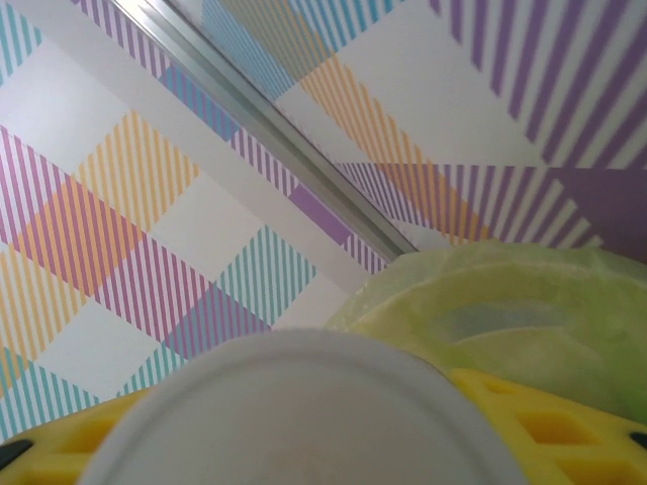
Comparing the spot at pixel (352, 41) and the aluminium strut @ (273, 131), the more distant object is the aluminium strut @ (273, 131).
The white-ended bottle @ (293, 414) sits 6.1 centimeters from the camera.
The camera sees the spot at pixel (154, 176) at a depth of 40.2 centimeters.
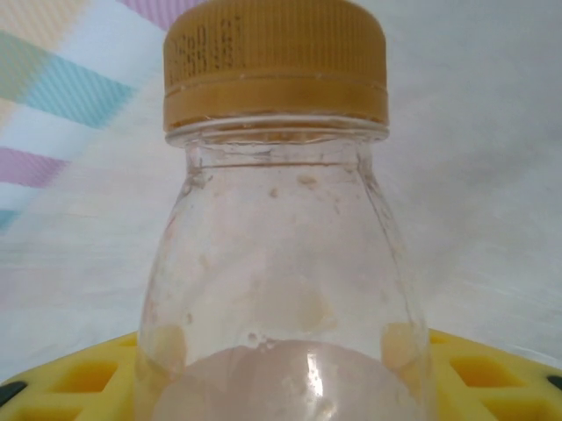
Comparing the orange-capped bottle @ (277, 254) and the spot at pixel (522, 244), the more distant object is the spot at pixel (522, 244).
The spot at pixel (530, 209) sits 16.7 centimeters from the camera.
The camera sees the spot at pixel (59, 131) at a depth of 43.2 centimeters.
